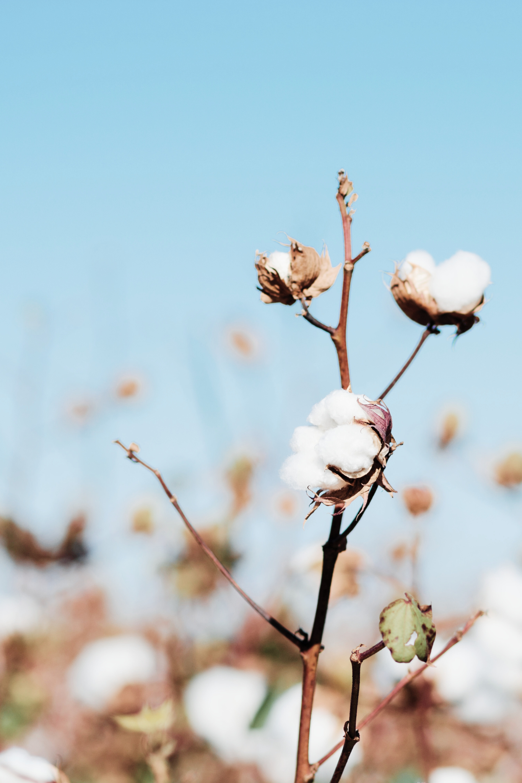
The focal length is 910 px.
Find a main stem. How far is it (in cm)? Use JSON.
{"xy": [343, 299], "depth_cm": 45.8}
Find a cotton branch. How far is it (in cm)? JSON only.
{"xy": [210, 551], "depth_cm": 46.7}
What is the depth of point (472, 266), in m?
0.472
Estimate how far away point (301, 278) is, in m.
0.492
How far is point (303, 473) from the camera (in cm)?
44.3
